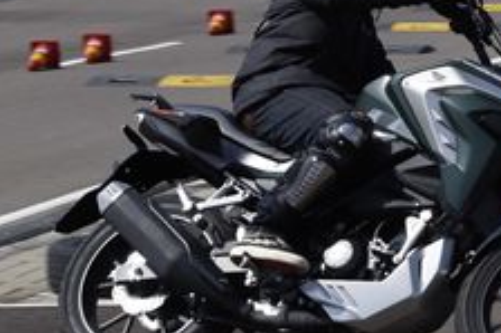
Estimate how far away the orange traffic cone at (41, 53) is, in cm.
2076.6
